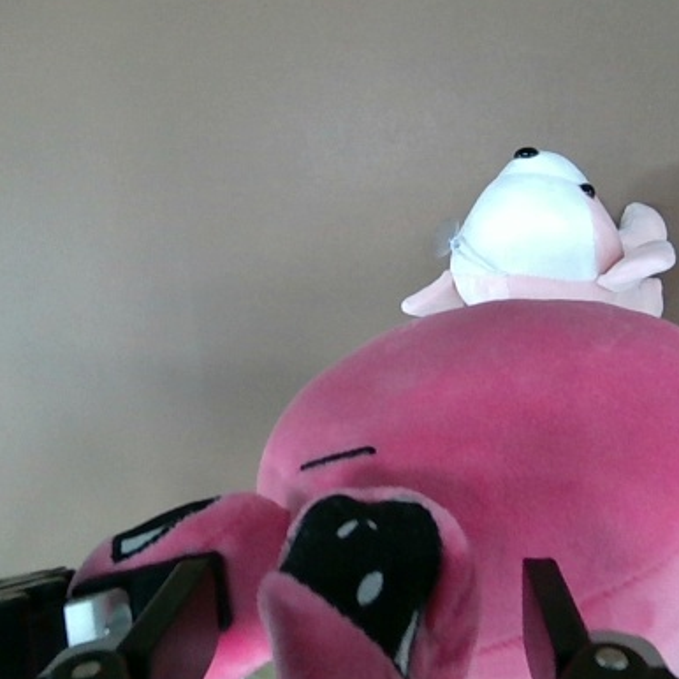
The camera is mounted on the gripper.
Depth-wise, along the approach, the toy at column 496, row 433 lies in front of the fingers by 1.6 cm.
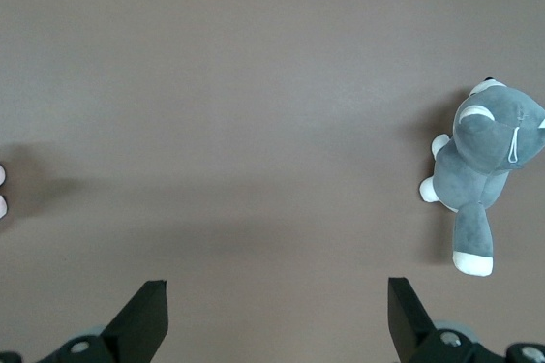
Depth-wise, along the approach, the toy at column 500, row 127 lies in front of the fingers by 30.1 cm.
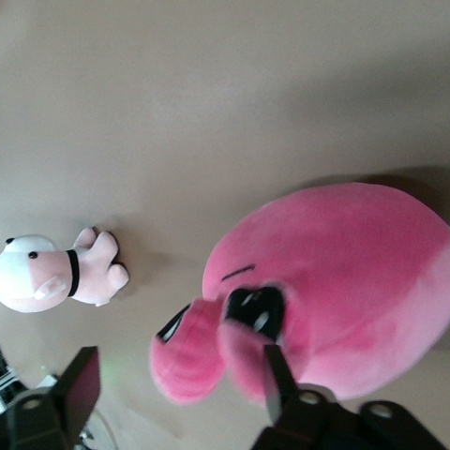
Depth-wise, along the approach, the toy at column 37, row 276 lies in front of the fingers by 32.3 cm.
